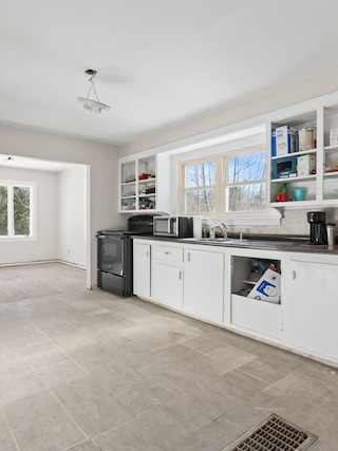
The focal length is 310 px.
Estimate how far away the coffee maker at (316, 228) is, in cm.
285.5
